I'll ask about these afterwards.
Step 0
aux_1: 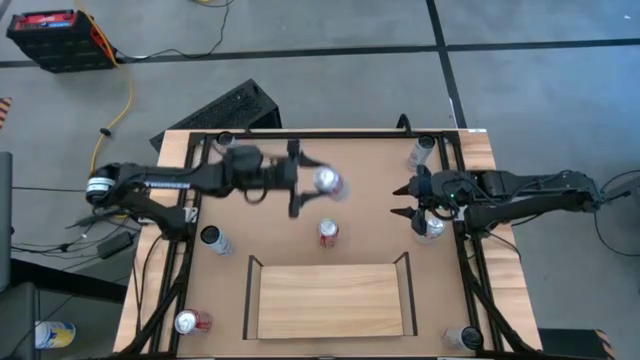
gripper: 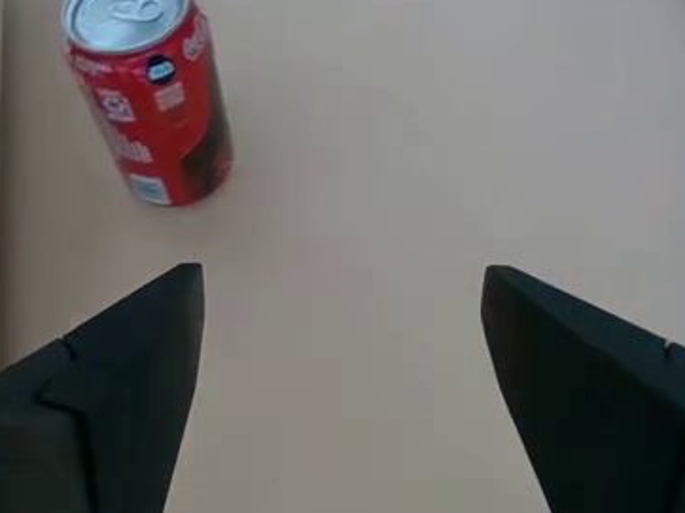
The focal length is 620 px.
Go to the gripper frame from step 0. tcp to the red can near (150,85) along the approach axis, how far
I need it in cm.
~15.6 centimetres
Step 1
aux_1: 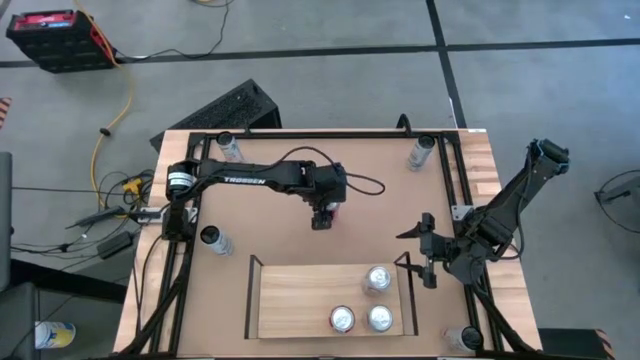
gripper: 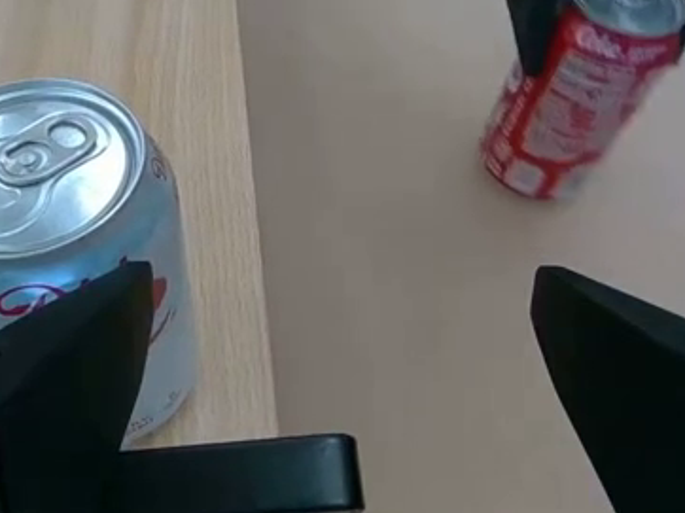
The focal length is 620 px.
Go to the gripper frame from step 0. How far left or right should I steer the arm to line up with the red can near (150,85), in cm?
left 6.7 centimetres
